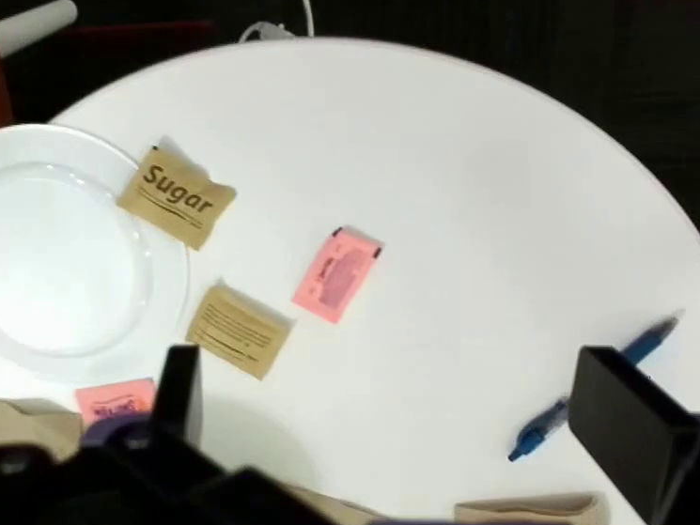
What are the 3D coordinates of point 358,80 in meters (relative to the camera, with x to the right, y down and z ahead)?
(0.004, -0.106, 0.412)

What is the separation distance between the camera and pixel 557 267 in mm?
450

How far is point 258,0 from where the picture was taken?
1094mm

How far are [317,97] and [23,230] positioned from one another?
212mm

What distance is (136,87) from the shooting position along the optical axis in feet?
1.357

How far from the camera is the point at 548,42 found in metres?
1.128

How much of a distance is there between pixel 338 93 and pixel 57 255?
0.699 feet

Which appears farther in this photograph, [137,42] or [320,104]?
[137,42]

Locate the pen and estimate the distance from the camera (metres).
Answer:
(540, 428), 0.481 metres

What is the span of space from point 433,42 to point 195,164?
782mm

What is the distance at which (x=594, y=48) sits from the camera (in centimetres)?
113.1

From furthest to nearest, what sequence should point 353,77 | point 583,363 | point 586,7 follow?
point 586,7
point 353,77
point 583,363

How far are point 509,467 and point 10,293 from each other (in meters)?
0.373

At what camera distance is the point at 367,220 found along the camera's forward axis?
1.444ft

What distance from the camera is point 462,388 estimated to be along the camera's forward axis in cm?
48.1

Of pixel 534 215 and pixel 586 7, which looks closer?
pixel 534 215

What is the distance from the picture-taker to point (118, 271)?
17.56 inches

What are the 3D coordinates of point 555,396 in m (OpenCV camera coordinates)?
(0.136, 0.091, 0.483)
